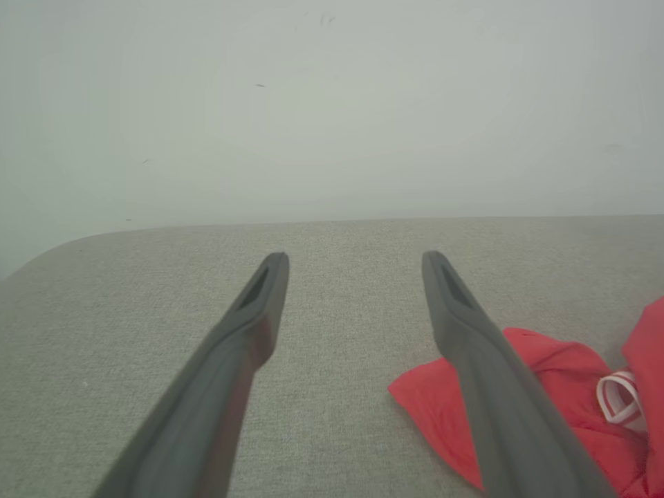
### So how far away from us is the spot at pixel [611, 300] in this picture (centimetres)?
29.5 cm

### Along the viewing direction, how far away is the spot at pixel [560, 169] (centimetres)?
60.2 cm

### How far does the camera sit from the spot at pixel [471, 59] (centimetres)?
50.8 cm

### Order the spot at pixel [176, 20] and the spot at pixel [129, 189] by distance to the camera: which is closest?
the spot at pixel [176, 20]

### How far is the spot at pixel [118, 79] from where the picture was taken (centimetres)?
53.0 cm

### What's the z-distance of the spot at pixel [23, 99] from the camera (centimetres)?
54.5 cm

